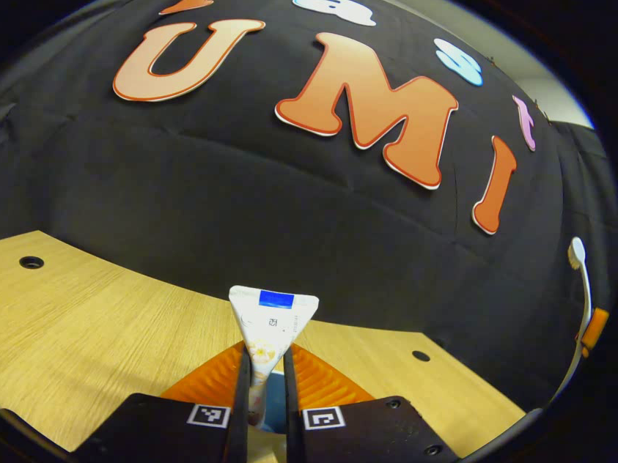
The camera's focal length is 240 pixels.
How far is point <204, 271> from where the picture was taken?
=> About 40.9 cm
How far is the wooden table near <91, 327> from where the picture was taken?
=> About 17.3 cm
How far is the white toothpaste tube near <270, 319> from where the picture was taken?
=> About 12.7 cm
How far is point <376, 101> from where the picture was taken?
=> About 39.0 cm
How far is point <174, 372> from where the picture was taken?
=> About 18.9 cm
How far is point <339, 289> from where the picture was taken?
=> About 47.9 cm
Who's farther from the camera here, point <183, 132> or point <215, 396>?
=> Point <183, 132>
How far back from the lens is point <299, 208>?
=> About 41.8 cm
